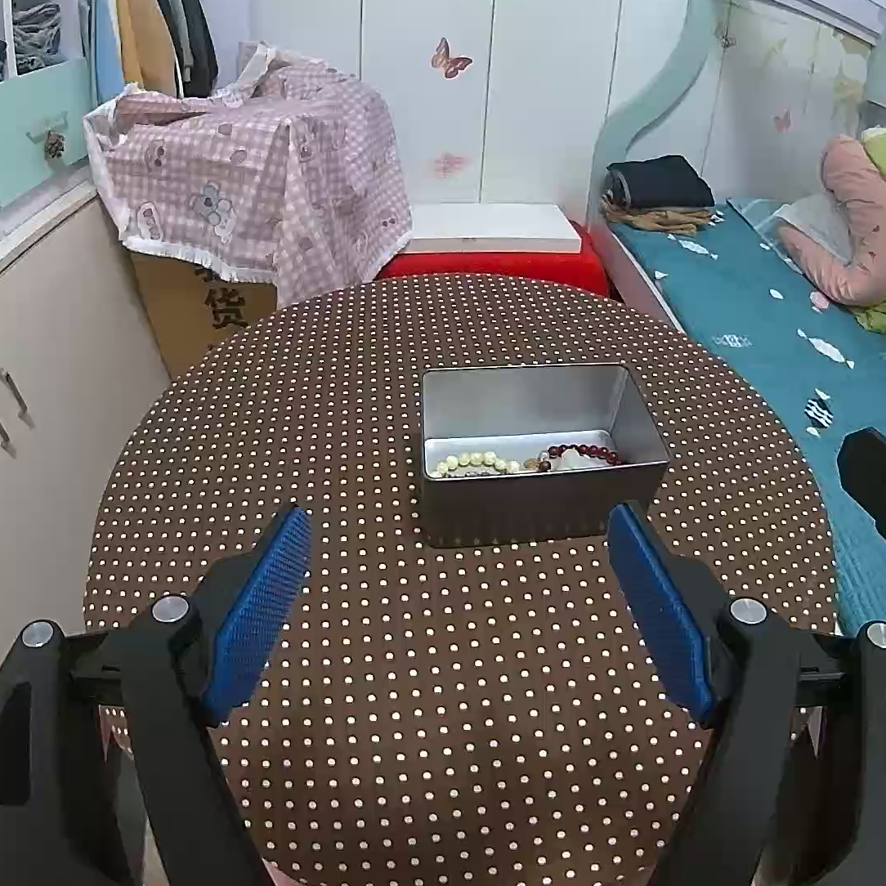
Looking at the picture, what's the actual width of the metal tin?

roughly 118 mm

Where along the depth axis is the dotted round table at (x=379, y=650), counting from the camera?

The dotted round table sits about 252 mm away.

